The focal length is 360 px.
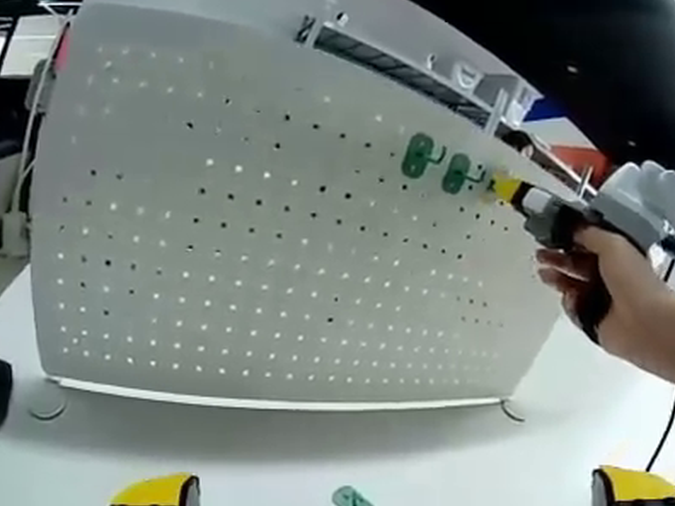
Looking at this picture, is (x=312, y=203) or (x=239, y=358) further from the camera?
(x=239, y=358)

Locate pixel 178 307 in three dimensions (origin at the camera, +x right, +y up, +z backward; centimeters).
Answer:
(-15.4, -4.7, -32.0)

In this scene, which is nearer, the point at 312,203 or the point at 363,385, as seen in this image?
the point at 312,203

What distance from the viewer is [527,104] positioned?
2.655 m

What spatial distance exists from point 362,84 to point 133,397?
392 millimetres

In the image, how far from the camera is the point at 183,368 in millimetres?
343

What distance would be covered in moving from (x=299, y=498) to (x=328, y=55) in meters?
0.400

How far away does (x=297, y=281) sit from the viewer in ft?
1.151

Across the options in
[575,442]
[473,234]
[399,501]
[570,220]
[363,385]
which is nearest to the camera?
[570,220]

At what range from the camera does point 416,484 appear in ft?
1.099

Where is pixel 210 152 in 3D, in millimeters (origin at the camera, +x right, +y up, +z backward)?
(-107, 86, -282)

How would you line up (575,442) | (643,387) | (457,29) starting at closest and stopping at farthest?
(575,442)
(643,387)
(457,29)

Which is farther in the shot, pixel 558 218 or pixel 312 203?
pixel 312 203

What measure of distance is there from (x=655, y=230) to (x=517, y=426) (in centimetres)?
43.4

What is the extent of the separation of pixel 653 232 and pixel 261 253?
332mm

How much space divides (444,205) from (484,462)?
34.0 cm

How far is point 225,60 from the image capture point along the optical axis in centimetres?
25.7

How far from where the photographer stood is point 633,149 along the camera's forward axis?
10.466 ft

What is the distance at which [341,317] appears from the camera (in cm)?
38.2

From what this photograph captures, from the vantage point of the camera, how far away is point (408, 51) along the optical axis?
2.668 metres

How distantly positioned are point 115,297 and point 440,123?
1.157ft

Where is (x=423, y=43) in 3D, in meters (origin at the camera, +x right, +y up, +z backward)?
(0.648, 1.828, -2.665)

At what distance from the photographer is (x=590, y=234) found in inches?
9.22
